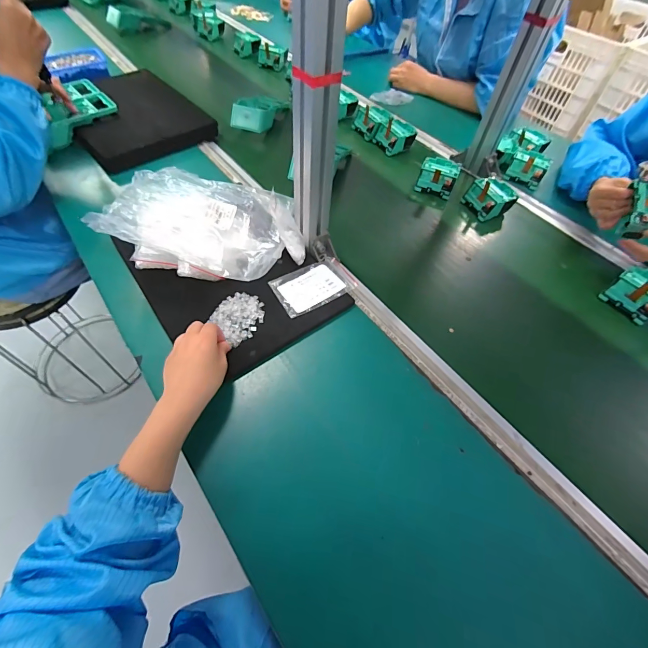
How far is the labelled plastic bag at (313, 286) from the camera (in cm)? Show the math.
Edges: (279, 302), (340, 275)
Real size: about 10.2 cm
Size in pixels = sqrt((340 - 279)^2 + (302 - 275)^2) = 67 px
Focal length: about 340 px
Depth = focal length * real size / size in pixels = 340 * 10.2 / 67 = 51.8 cm
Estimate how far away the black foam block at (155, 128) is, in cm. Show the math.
Edges: (77, 142), (193, 103)
Real size: about 27.5 cm
Size in pixels = sqrt((193 - 77)^2 + (142 - 103)^2) = 122 px
Depth = focal length * real size / size in pixels = 340 * 27.5 / 122 = 76.6 cm
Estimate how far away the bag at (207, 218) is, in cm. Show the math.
Edges: (83, 216), (304, 259)
Real size: about 35.2 cm
Size in pixels = sqrt((304 - 83)^2 + (259 - 216)^2) = 225 px
Depth = focal length * real size / size in pixels = 340 * 35.2 / 225 = 53.2 cm
